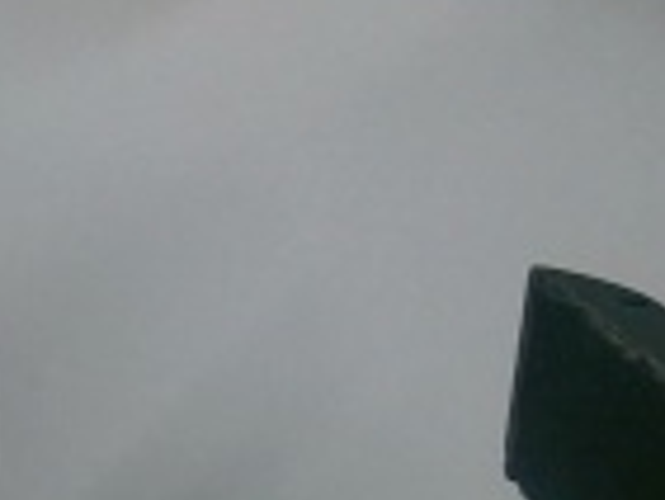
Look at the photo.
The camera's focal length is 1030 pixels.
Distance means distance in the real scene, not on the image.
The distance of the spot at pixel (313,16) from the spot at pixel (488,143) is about 5.7cm.
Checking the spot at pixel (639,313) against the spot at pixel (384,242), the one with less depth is the spot at pixel (639,313).
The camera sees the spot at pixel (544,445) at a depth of 10.0cm.
